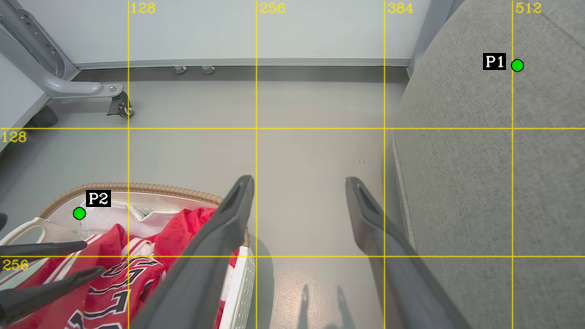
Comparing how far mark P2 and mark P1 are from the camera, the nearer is mark P1.
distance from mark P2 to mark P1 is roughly 50.6 centimetres
